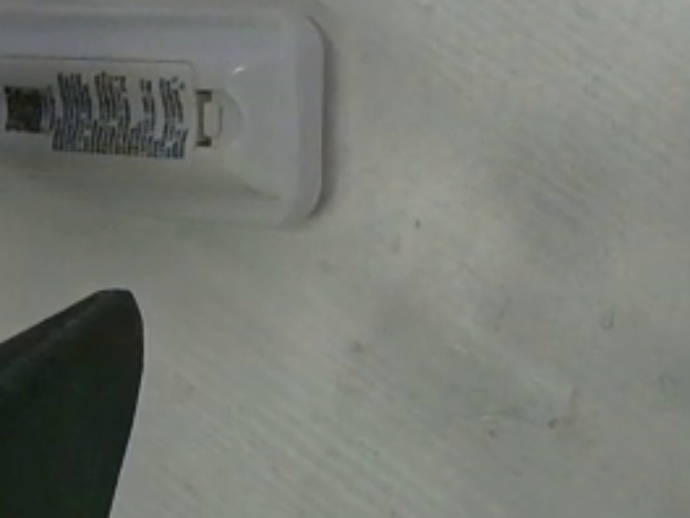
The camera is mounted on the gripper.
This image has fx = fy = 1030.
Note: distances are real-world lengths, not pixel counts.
Point [50, 58] to point [393, 325], how far? Roughly is fine.

about 10 centimeters

Tell me how far into the scene point [95, 414] sits, measured from the camera. Roughly is fine.

about 13 centimeters

How far away does point [393, 325] sit from the point where this was shot? Roughly is fine.

about 24 centimeters

What's the distance from my viewpoint to point [335, 359]? Roughly is fine.

about 25 centimeters

